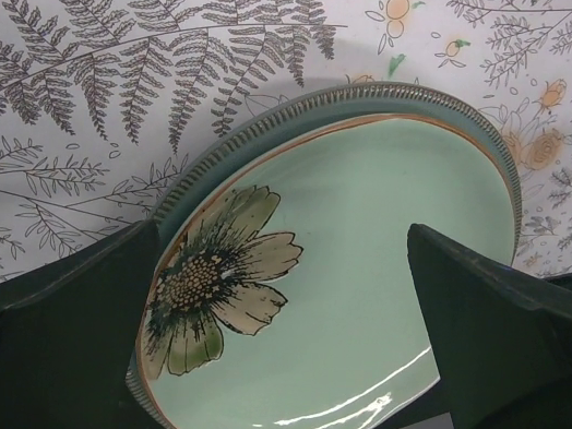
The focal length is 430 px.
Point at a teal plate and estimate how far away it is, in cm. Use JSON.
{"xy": [283, 325], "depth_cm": 21.5}
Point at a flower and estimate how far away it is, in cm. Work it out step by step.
Position in the image: (207, 286)
Edge pixels: (167, 365), (280, 200)
Span in the image = sqrt((280 - 167)^2 + (365 - 200)^2) = 200 px
True span ≈ 8.8 cm
Depth = focal length * true span / span in the image = 430 * 8.8 / 200 = 18.9 cm
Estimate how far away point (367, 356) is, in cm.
24.5
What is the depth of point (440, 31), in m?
0.220
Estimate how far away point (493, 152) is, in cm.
20.3
